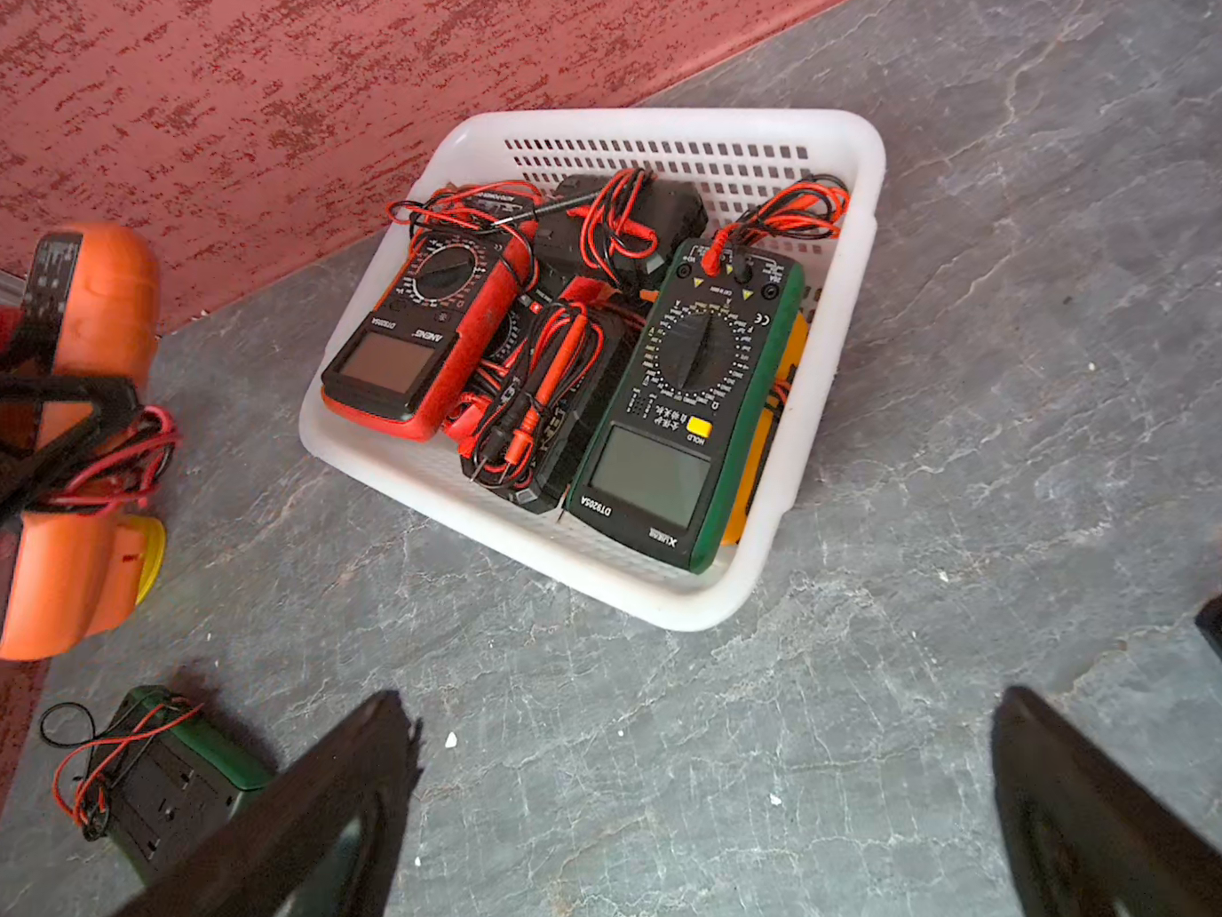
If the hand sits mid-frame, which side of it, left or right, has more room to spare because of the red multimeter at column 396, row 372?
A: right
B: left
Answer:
A
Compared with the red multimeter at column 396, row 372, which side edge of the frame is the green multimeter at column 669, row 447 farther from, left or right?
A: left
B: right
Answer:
A
